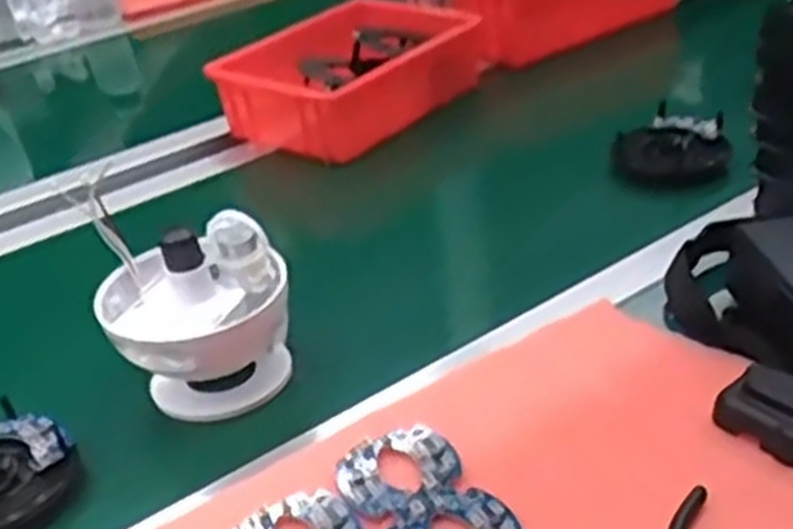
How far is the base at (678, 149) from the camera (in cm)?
88.9
